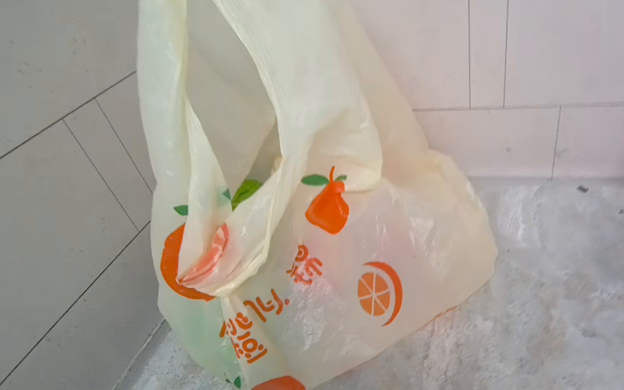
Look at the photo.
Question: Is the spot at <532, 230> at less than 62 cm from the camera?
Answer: yes

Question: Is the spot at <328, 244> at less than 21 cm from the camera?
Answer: no

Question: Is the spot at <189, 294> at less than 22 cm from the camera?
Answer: no

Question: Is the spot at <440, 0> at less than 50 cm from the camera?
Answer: yes

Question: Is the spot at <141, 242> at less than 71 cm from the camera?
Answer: yes

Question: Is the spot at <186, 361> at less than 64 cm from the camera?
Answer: yes

